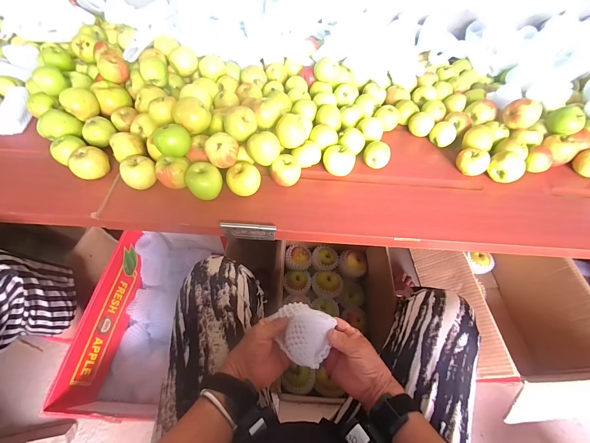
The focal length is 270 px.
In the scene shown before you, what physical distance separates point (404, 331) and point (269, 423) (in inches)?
9.31

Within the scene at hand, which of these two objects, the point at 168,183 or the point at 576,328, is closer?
the point at 168,183

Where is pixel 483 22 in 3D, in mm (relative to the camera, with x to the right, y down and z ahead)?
(609, -641, 872)

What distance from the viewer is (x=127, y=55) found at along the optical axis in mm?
667

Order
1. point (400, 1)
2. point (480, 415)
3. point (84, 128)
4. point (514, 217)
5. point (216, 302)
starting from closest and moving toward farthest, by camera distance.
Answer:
point (216, 302) < point (84, 128) < point (514, 217) < point (480, 415) < point (400, 1)

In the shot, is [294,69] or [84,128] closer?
[84,128]

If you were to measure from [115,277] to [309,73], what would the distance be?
708 mm

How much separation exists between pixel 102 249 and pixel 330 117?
0.661 meters

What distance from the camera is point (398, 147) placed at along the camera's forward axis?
667 millimetres

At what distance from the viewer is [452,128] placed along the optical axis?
642 millimetres

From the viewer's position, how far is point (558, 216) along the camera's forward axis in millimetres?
643

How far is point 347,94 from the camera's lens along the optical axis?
687mm

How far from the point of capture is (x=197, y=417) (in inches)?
11.84

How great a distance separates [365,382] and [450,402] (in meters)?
0.110

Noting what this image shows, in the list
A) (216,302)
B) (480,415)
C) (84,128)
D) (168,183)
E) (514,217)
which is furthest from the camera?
(480,415)

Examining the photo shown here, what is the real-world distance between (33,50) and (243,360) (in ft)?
3.152

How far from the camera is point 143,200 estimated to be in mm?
528

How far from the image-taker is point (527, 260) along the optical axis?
803 millimetres

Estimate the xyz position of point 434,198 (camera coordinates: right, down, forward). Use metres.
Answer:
(0.330, -0.054, 0.637)

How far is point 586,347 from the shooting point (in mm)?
646

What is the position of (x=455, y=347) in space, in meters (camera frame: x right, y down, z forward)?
(0.226, 0.178, 0.380)

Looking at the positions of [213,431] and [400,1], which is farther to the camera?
[400,1]

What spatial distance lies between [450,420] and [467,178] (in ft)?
1.594
